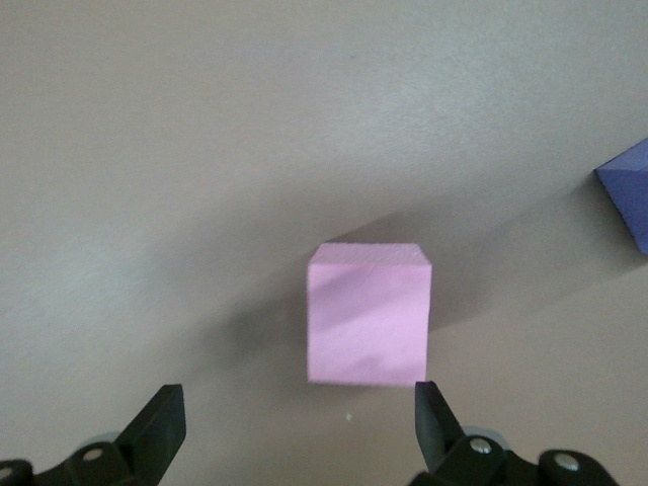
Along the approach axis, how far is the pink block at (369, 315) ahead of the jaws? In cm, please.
2.5 centimetres.
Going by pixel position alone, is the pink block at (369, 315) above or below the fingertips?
Above.
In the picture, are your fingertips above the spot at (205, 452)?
Yes.
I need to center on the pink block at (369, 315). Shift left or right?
Right.
